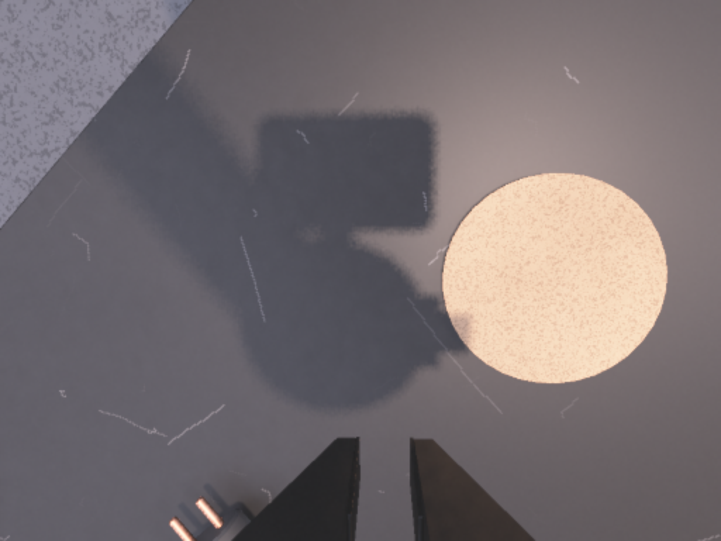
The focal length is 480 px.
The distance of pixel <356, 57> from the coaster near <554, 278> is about 122 mm.
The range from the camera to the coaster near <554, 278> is 195 mm.
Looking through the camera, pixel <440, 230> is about 203 mm away.
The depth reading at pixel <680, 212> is 188 mm.
